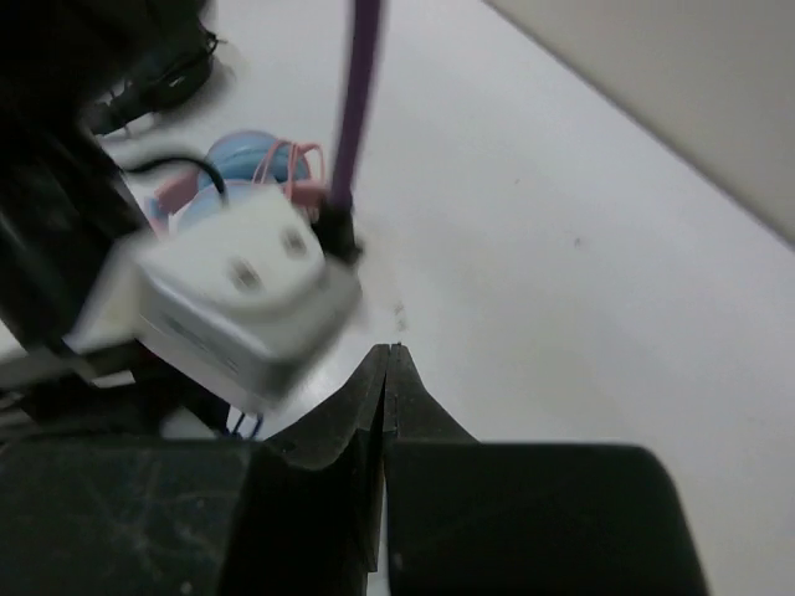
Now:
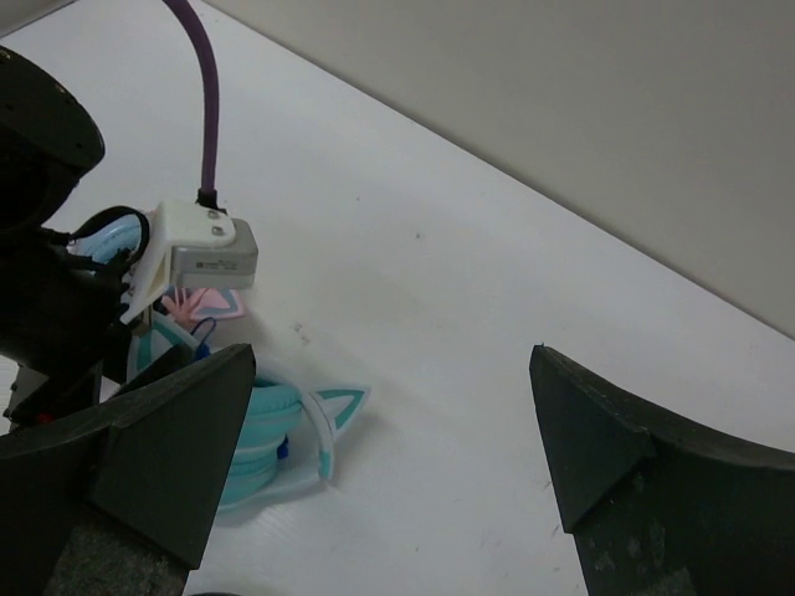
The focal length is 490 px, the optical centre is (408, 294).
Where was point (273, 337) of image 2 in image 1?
[369, 312]
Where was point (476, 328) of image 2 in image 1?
[619, 379]
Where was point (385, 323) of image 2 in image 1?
[502, 336]
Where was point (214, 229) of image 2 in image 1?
moved
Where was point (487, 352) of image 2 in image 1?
[625, 415]
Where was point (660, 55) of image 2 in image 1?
out of view
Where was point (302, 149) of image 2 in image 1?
[471, 114]
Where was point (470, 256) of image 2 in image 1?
[640, 285]
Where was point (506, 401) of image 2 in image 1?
hidden
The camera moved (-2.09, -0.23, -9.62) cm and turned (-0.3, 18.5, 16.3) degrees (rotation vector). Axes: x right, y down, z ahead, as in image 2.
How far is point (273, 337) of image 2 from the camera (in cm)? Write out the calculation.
Same point in image 1: (369, 312)
Lens distortion: small
With the camera's turn undone = (369, 312) rotated by (0.3, -18.5, -16.3) degrees = (209, 346)
Disparity in x = 209 − 273 = -64 px
Pixels from centre = 209 − 408 = -199 px
Depth = (focal length × move right − pixels from centre × move ahead) / disparity = (490 × (-2.09) − (-199) × (-9.62)) / (-64) = (-1024.1 − 1914.38) / (-64) = -2938.48 / (-64) = 45.9 cm
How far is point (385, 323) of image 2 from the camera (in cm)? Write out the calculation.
Same point in image 1: (502, 336)
Lens distortion: small
With the camera's turn undone = (502, 336) rotated by (0.3, -18.5, -16.3) degrees = (352, 328)
Disparity in x = 352 − 385 = -33 px
Pixels from centre = 352 − 408 = -56 px
Depth = (focal length × move right − pixels from centre × move ahead) / disparity = (490 × (-2.09) − (-56) × (-9.62)) / (-33) = (-1024.1 − 538.72) / (-33) = -1562.82 / (-33) = 47.4 cm
